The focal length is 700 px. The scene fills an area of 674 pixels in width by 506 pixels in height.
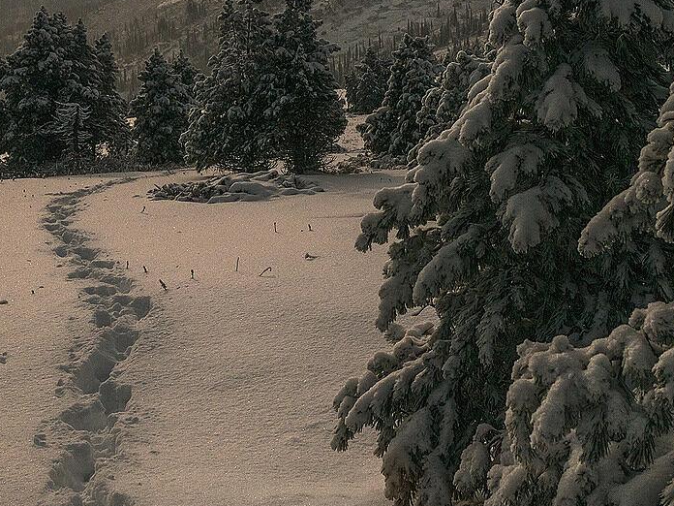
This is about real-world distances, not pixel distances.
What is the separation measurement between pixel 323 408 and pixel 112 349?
372 centimetres

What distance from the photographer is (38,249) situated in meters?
16.6

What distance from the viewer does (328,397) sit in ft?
30.6

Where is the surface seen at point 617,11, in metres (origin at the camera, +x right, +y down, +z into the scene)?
(2.41, -2.08, 5.76)

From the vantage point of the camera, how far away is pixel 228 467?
794 cm

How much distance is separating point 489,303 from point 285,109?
27921 mm

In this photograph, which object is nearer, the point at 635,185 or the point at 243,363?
the point at 635,185

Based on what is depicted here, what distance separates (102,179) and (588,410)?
31896mm

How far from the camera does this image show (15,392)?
9.19 metres

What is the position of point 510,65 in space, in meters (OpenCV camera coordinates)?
(1.52, -1.64, 5.97)

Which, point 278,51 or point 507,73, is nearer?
point 507,73

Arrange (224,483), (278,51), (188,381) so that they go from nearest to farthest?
(224,483)
(188,381)
(278,51)

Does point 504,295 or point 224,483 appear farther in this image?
point 224,483

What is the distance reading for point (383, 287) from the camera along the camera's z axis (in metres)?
6.84

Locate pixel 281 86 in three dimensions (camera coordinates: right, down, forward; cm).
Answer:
(-263, -799, 3361)

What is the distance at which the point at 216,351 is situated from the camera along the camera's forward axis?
10746 mm

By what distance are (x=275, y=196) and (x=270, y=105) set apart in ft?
33.8

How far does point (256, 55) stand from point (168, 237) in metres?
19.3

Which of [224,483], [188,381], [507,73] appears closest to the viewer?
[507,73]

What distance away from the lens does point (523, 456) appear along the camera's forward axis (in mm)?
4038

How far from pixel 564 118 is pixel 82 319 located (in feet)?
28.2

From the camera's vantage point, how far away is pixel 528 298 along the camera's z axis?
20.6 ft

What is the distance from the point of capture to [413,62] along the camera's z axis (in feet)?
153
